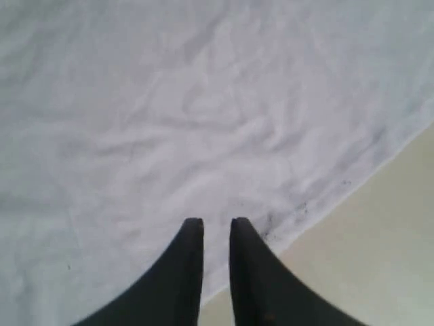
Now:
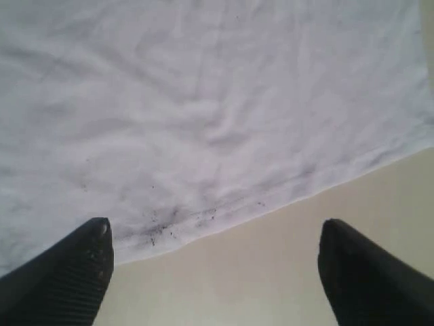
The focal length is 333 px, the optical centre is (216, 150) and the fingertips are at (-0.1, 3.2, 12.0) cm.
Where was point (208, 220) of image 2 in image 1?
[303, 214]
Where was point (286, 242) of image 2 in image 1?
[390, 208]
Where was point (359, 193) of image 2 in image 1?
out of view
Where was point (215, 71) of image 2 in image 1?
[249, 93]
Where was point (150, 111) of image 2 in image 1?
[213, 148]
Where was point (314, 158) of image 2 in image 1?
[380, 121]
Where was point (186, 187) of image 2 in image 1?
[271, 194]
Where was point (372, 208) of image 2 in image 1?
out of view
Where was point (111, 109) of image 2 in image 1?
[184, 160]
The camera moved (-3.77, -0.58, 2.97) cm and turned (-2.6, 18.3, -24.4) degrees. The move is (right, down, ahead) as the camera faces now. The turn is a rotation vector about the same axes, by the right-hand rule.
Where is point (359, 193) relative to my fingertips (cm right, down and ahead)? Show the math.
In image 1: out of view, so can't triangulate
Estimated depth ≈ 29.9 cm
Right of the camera = (x − centre x) × depth ÷ focal length = (359 − 216) × 29.9 ÷ 333 = 12.8 cm
Down from the camera = (y − centre y) × depth ÷ focal length = (193 − 150) × 29.9 ÷ 333 = 3.9 cm
From the fingertips = (right, down, depth) − fingertips = (12.8, 3.9, 29.9) − (-0.1, 3.2, 12.0) = (12.9, 0.7, 17.9) cm
Between the fingers? no
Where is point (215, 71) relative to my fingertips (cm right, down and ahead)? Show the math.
In image 1: (249, 93)
Lens distortion: small
Without the rotation = (249, 93) rotated by (2.6, -18.3, 24.4) degrees = (169, 74)
Parallax in x = 169 − 215 = -46 px
Pixels from centre = 169 − 216 = -47 px
Depth = (focal length × move right − pixels from centre × move ahead) ÷ parallax = (333 × (-3.77) − (-47) × 2.97) ÷ (-46) = (-1255.41 − (-139.59)) ÷ (-46) = -1115.82 ÷ (-46) = 24.3 cm
Right of the camera = (x − centre x) × depth ÷ focal length = (215 − 216) × 24.3 ÷ 333 = -0.1 cm
Down from the camera = (y − centre y) × depth ÷ focal length = (71 − 150) × 24.3 ÷ 333 = -5.8 cm
From the fingertips = (right, down, depth) − fingertips = (-0.1, -5.8, 24.3) − (-0.1, 3.2, 12.0) = (0.0, -9.0, 12.3) cm
Between the fingers? no
